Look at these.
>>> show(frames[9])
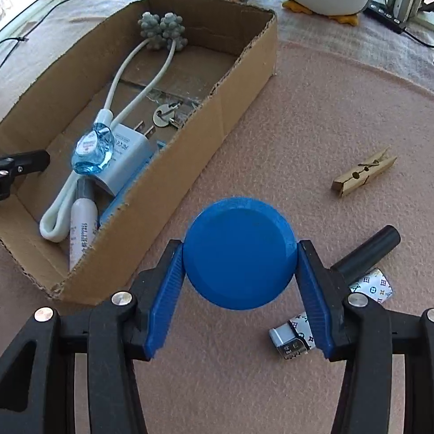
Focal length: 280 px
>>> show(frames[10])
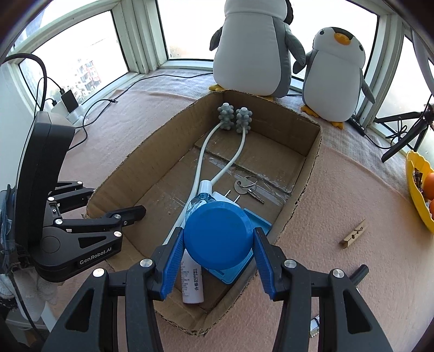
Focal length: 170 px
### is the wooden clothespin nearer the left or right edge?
Right.

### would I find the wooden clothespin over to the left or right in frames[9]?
Right.

